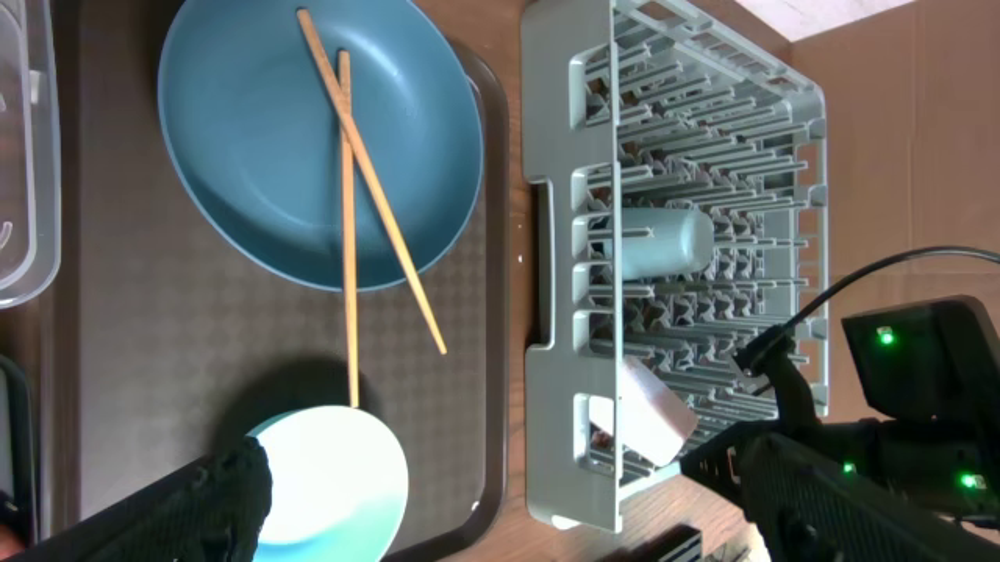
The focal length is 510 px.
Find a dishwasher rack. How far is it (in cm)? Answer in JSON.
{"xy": [675, 119], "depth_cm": 57.6}
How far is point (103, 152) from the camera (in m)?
0.269
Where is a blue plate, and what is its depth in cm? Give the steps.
Location: (247, 117)
Opposite edges: (167, 145), (482, 145)
Apparent size = 482 − 167 = 315 px
True size ≈ 19.7 cm
Depth = focal length × true size / apparent size = 510 × 19.7 / 315 = 31.9 cm
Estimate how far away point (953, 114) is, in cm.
71.5
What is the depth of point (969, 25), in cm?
70.5
